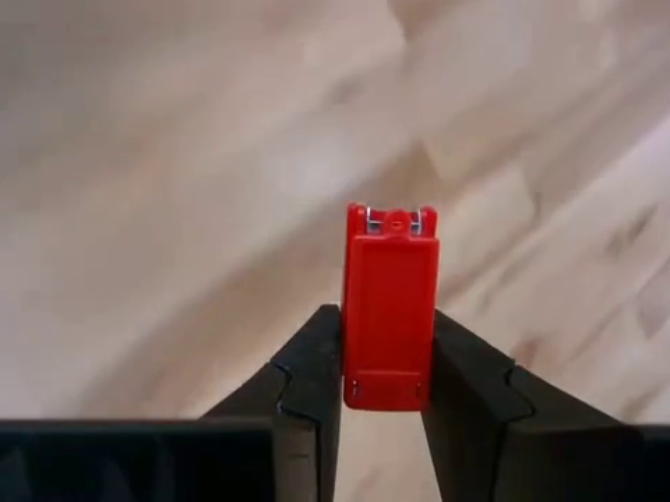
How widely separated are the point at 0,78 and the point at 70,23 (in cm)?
3.3

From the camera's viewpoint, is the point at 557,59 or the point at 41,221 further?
the point at 557,59

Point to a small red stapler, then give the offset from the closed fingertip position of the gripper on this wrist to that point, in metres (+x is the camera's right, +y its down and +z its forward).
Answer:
[390, 314], offset (0.001, -0.008, -0.023)

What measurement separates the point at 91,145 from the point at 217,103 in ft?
0.174

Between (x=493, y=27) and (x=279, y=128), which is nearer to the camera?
(x=279, y=128)

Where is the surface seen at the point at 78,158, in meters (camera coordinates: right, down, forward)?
(-0.101, -0.036, 0.176)

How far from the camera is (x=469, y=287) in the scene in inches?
10.14

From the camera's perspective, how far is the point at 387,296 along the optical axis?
3.39 inches

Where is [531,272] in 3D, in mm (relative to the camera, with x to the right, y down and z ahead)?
(119, 13, 274)

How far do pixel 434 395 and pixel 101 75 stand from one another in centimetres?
17.4

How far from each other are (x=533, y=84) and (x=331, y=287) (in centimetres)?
16.7

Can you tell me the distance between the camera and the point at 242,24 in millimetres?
195

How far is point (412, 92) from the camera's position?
0.755 feet

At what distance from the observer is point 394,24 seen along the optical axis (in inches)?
8.75

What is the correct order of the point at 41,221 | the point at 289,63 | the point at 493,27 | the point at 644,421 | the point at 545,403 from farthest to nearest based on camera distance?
the point at 644,421
the point at 493,27
the point at 289,63
the point at 41,221
the point at 545,403

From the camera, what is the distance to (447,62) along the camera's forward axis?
0.775ft

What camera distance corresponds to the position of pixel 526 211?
268 mm

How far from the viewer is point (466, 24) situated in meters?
0.238
